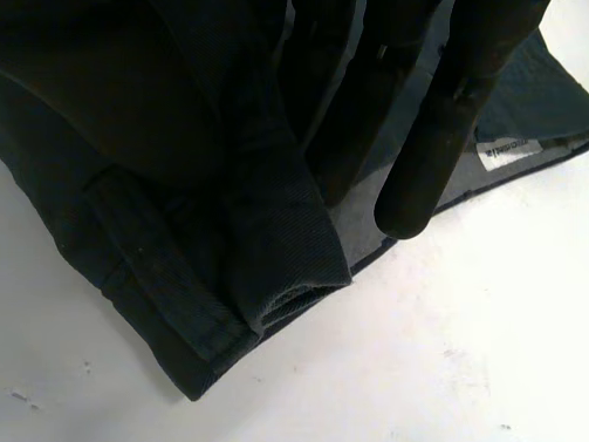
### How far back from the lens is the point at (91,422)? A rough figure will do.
114 mm

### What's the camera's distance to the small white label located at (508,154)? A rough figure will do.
283 mm

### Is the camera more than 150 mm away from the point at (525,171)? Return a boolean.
True

